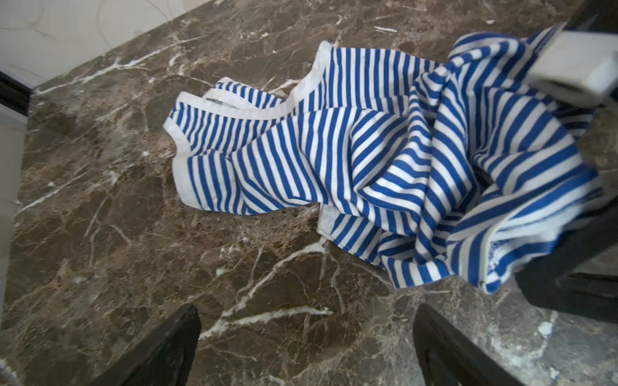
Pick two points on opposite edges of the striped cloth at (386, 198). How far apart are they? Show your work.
True span ~ 19.9 cm
Edges: (378, 49), (392, 281)
Apparent span = sqrt((392 - 378)**2 + (281 - 49)**2) = 232 px
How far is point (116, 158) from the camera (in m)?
0.25
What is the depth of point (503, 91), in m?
0.13
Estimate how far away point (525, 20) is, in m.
0.22
